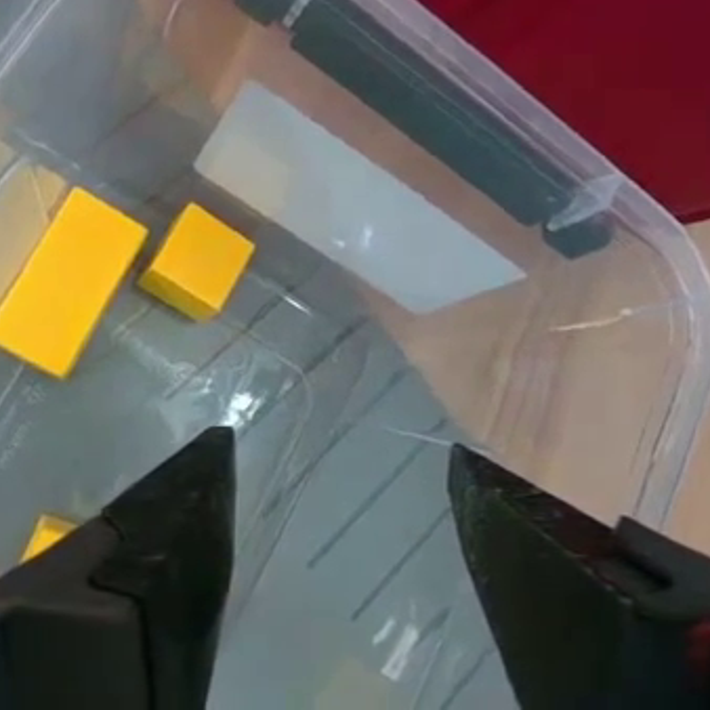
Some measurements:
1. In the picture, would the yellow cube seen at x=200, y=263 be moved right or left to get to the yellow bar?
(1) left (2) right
1
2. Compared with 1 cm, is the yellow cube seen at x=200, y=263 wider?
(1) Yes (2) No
1
